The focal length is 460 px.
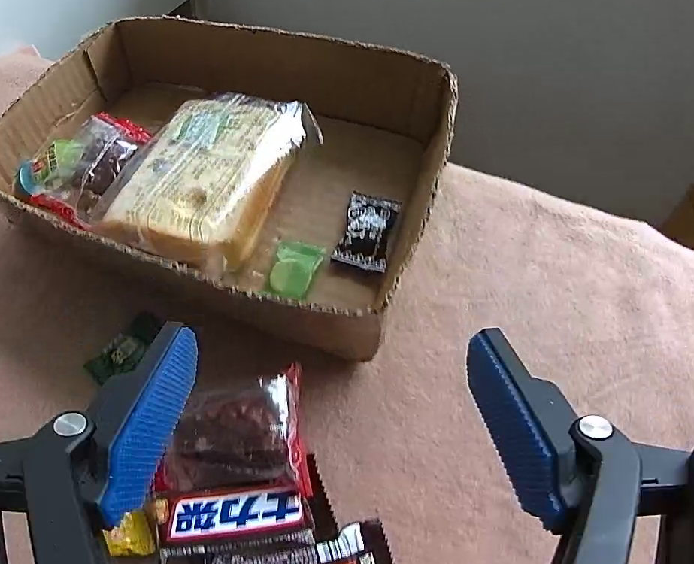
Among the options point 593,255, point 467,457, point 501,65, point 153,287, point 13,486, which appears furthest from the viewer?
point 501,65

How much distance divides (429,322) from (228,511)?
0.133m

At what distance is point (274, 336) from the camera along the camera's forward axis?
8.97 inches

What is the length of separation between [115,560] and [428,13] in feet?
2.381

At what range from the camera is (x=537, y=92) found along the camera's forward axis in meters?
0.648

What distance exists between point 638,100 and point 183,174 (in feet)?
2.263

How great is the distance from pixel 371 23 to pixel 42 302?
63.9 cm

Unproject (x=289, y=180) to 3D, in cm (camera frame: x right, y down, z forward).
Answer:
(-3.4, -6.1, 27.1)

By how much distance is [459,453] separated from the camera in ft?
0.662

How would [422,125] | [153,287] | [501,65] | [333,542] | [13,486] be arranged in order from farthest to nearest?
[501,65], [422,125], [153,287], [333,542], [13,486]

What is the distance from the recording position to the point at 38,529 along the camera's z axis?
50mm

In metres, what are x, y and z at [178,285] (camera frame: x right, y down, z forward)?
(-0.074, 0.003, 0.195)

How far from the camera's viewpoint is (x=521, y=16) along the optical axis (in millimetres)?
554

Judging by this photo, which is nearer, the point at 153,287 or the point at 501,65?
the point at 153,287

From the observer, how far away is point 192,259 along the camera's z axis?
0.211m

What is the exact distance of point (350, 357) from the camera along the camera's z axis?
0.216m

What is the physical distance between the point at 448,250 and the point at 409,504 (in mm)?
140

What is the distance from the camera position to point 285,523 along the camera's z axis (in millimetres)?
170

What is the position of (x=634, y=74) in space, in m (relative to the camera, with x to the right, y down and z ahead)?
(0.443, -0.293, 0.551)

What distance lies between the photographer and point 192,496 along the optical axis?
0.167m

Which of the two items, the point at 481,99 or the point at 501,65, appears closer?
the point at 501,65

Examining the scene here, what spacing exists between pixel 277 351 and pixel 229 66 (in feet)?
0.653

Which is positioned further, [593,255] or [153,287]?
[593,255]
